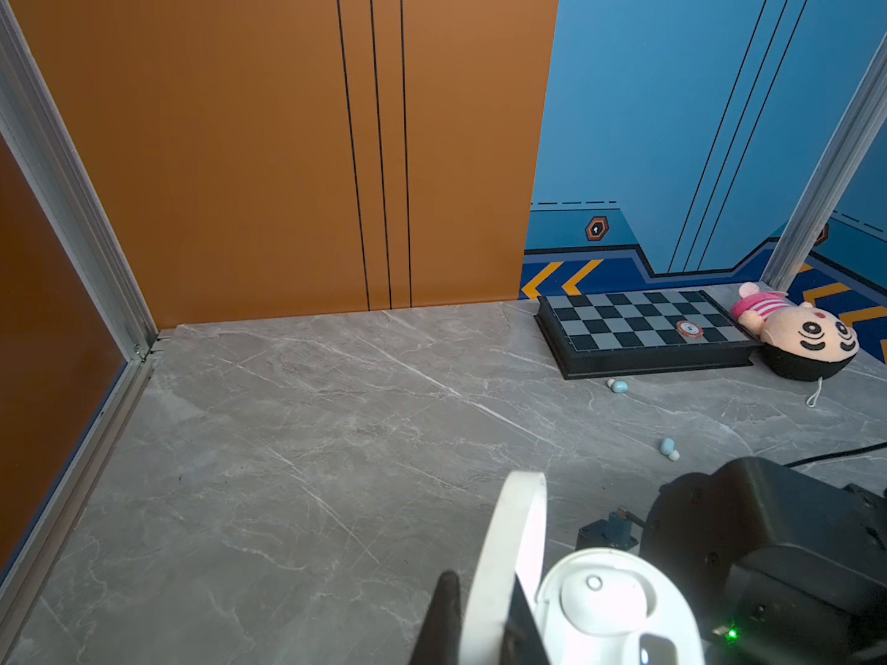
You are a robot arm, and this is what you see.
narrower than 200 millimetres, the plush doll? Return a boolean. true
